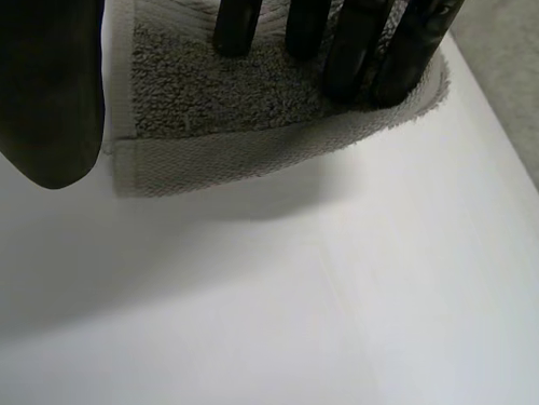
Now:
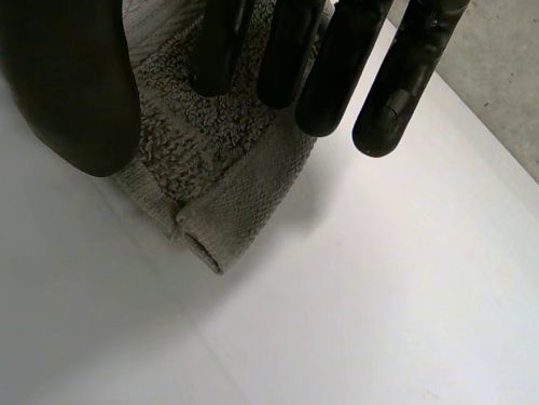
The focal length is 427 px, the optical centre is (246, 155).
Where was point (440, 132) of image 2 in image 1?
[530, 256]
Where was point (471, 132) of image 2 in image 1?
out of view
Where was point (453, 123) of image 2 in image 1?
out of view
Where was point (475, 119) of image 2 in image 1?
out of view
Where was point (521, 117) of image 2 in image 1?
out of view
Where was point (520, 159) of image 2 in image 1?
out of view
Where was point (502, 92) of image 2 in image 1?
out of view
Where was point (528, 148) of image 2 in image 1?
out of view
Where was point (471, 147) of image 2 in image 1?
out of view
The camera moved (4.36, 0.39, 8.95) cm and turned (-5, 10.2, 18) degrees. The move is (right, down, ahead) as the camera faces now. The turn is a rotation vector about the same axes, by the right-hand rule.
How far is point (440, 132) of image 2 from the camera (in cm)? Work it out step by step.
Match in image 1: (530, 256)
Lens distortion: small
With the camera's turn undone = (530, 256) rotated by (5, -10.2, -18) degrees = (440, 139)
Shift in y = 139 - 132 = 7 px, too small to triangulate
Depth ≈ 42.4 cm
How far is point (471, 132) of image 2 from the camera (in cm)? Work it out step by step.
Match in image 1: out of view, so can't triangulate
Depth ≈ 48.4 cm
